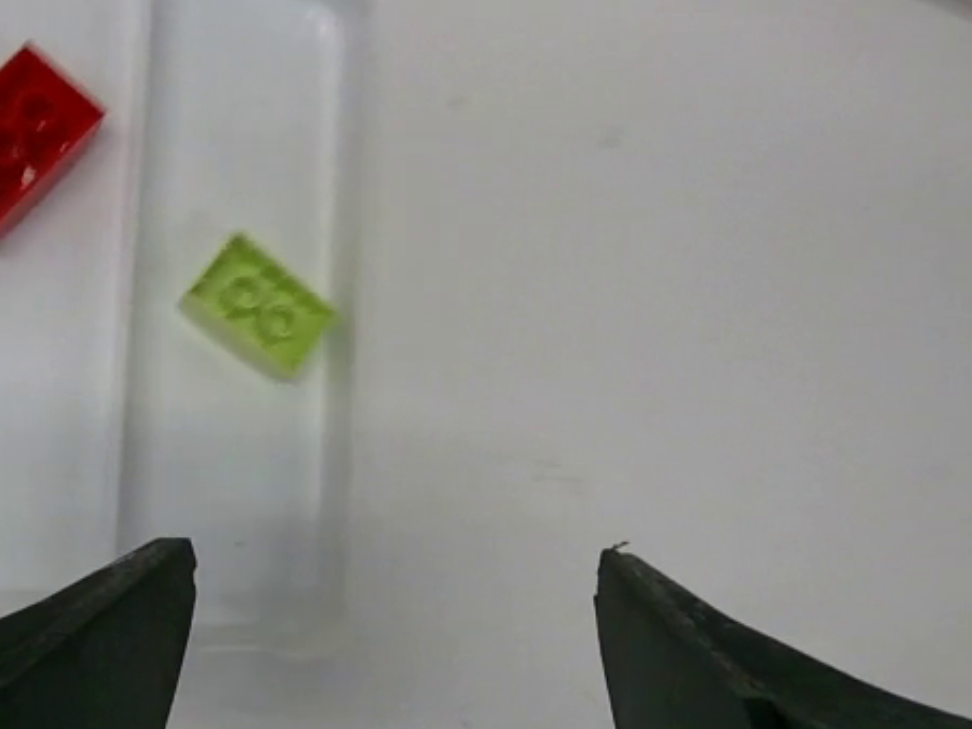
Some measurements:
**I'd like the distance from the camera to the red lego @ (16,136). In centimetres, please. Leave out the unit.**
27.2

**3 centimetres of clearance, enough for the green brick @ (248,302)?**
no

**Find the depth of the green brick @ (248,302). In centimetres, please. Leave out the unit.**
30.5

